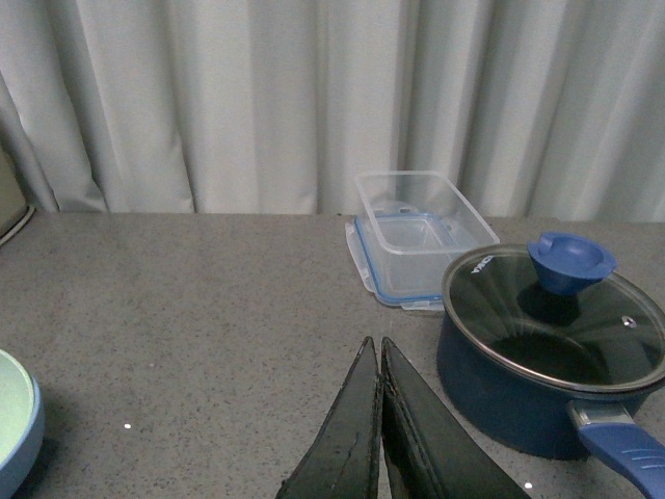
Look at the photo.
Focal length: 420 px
> How far do you reckon the point at [133, 220] is from the point at [483, 114]?
(A) 21.9 inches
(B) 7.5 inches
(C) 37.4 inches
(D) 12.9 inches
(A) 21.9 inches
> Which is nearest the camera out of the point at [82, 389] and the point at [500, 401]?
(A) the point at [500, 401]
(B) the point at [82, 389]
(A) the point at [500, 401]
> What is the depth value of the point at [588, 183]?
(A) 37.6 inches
(B) 56.4 inches
(C) 25.1 inches
(C) 25.1 inches
> The point at [588, 183] and the point at [1, 123]: distance?
(A) 15.6 inches
(B) 7.2 inches
(C) 73.5 inches
(D) 33.9 inches
(D) 33.9 inches
